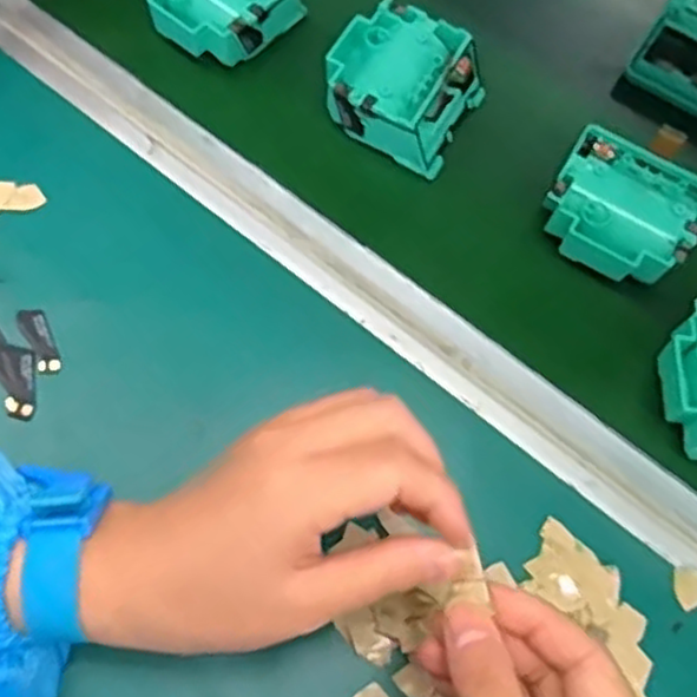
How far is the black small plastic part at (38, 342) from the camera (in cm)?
41.3
